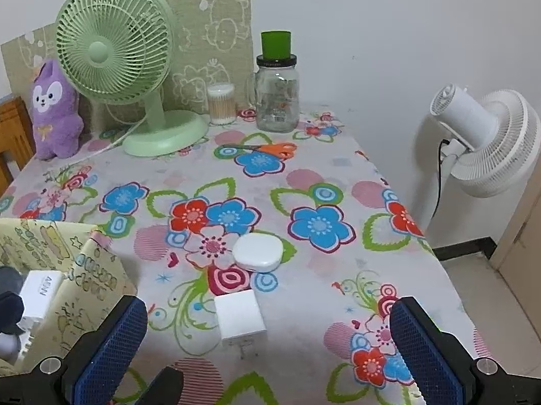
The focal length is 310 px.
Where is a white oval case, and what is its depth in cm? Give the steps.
Position in the image: (258, 253)
Endpoints: (231, 251), (282, 254)
Span in the image = √((282 − 231)² + (254 − 251)²) = 51 px
Real span ≈ 5.4 cm
Depth = focal length × real span / span in the image = 310 × 5.4 / 51 = 32.8 cm
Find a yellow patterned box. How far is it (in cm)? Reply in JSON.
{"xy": [87, 266], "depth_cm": 22.1}
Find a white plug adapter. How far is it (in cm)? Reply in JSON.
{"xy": [240, 314], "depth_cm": 26.1}
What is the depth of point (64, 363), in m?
0.068
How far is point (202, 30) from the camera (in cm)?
55.7
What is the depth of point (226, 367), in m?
0.244
